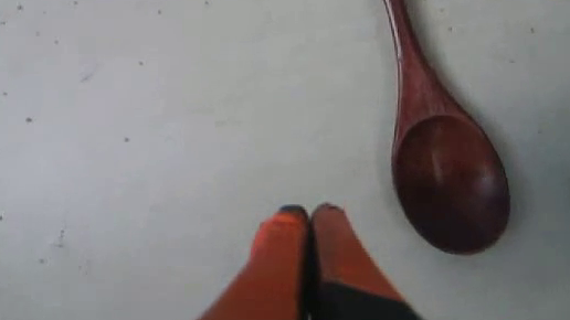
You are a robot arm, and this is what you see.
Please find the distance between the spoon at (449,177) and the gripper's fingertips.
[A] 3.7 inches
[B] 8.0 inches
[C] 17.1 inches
A
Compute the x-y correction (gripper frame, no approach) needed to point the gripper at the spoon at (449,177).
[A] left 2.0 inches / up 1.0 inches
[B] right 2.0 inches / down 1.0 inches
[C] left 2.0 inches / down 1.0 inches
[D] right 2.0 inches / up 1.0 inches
B
